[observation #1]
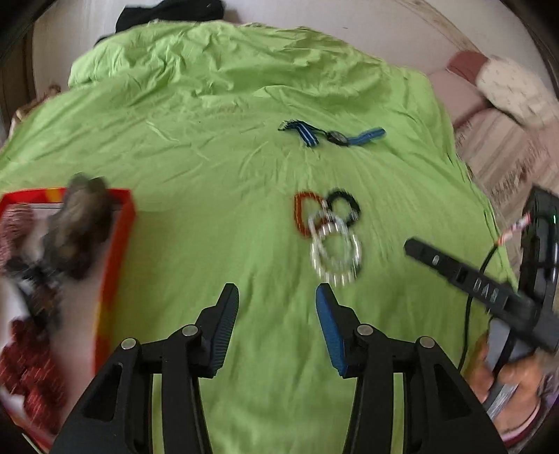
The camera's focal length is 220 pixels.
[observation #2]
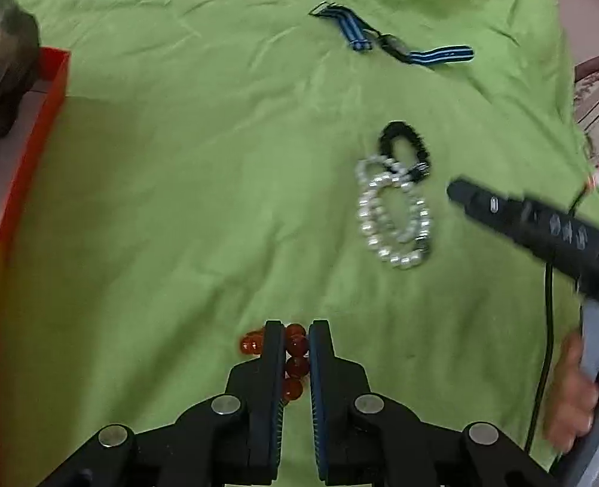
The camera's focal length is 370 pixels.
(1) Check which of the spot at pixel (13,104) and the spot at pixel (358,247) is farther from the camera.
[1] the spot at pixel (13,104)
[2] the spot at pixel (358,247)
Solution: [2] the spot at pixel (358,247)
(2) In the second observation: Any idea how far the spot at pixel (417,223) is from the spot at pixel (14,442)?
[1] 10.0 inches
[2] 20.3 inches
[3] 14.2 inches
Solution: [1] 10.0 inches
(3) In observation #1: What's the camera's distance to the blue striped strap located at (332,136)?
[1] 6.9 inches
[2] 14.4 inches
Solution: [2] 14.4 inches
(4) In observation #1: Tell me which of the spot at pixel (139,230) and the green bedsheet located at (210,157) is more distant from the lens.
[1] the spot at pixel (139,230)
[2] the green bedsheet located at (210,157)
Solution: [2] the green bedsheet located at (210,157)
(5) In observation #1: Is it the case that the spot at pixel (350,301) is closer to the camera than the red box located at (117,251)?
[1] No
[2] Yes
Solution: [1] No
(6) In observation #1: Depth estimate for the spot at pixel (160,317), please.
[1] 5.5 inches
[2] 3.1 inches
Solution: [1] 5.5 inches
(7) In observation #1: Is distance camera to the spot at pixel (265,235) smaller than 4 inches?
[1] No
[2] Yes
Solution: [1] No
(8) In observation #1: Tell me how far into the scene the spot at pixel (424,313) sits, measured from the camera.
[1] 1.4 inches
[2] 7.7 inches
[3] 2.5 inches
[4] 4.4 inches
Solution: [2] 7.7 inches
